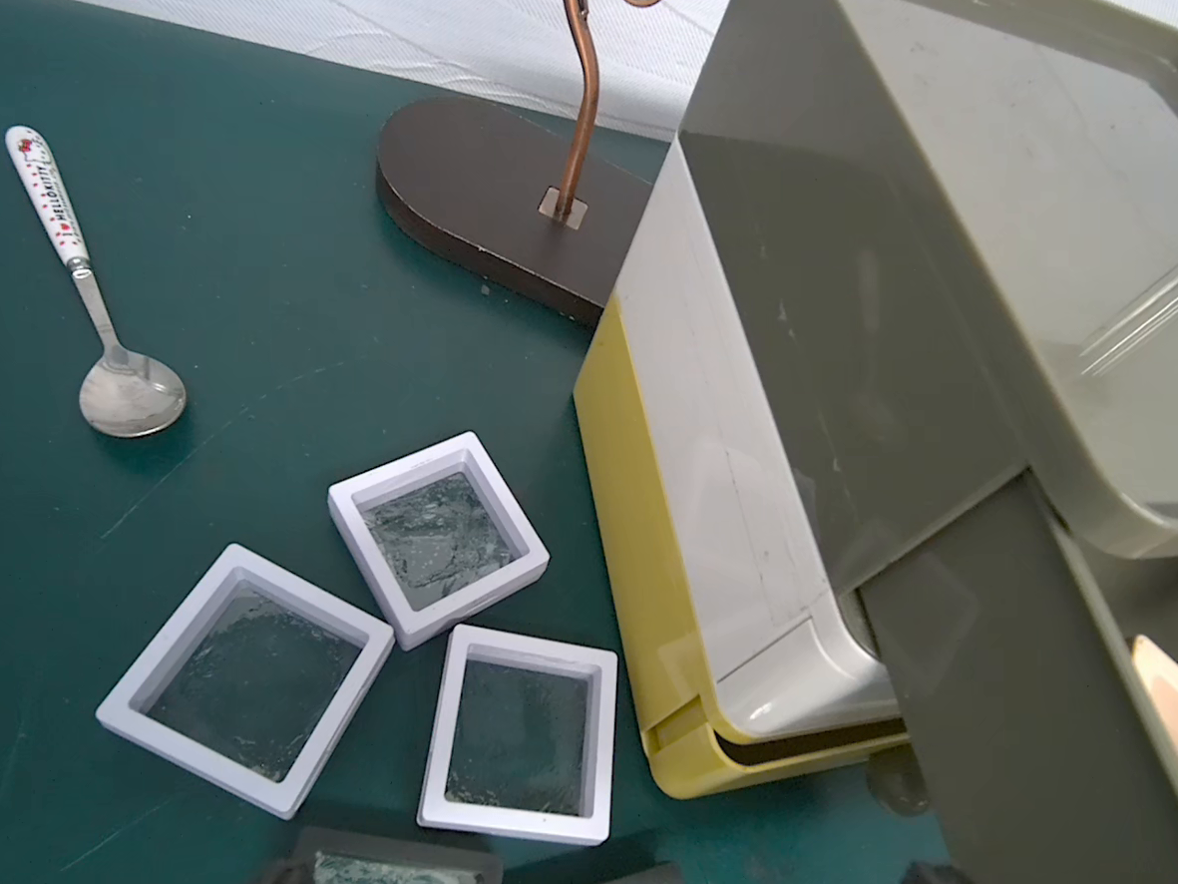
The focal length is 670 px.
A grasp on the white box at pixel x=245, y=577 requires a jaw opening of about 3 in.
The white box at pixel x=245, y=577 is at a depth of 10 in.
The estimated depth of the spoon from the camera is 10 in.
